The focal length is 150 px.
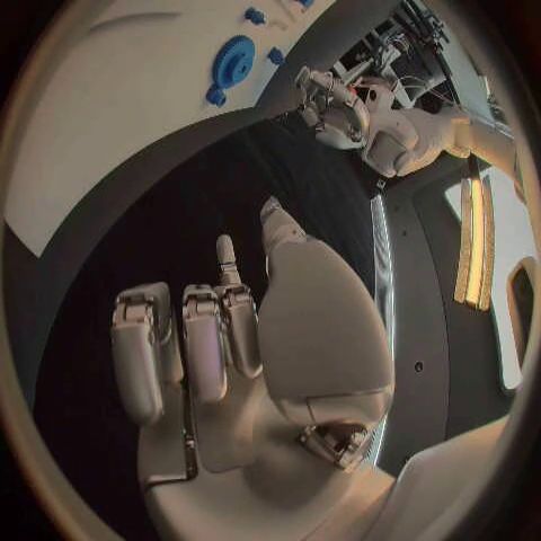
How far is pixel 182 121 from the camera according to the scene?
130mm

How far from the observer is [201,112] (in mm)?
145

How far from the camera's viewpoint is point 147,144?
0.357 feet

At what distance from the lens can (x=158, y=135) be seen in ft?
0.377

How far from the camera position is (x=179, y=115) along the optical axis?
121 mm
